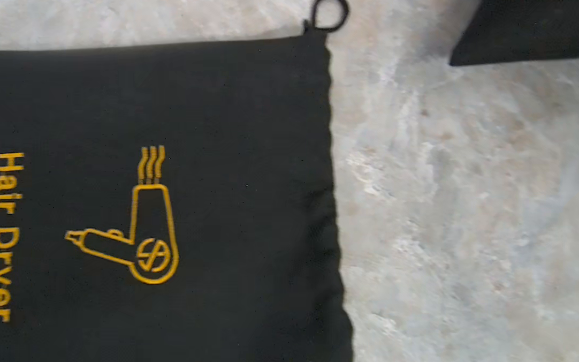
<question>So how much further back is the spot at (x=276, y=4) than the spot at (x=208, y=305), then?
A. 2.5in
B. 1.6in
C. 5.8in
D. 3.8in</question>
<answer>B</answer>
<question>distance from camera to the spot at (x=59, y=208)?
A. 14.4in
B. 7.2in</question>
<answer>B</answer>
<question>For the spot at (x=418, y=134) and the spot at (x=119, y=236), whose distance to the camera is larger?
A. the spot at (x=119, y=236)
B. the spot at (x=418, y=134)</question>
<answer>B</answer>
<question>From the camera, how far is the spot at (x=51, y=262)?
A. 4.8in
B. 3.3in
C. 2.2in
D. 7.0in</question>
<answer>D</answer>
<question>Distance of the spot at (x=256, y=210) from camera < 3.5in?
A. Yes
B. No</question>
<answer>B</answer>
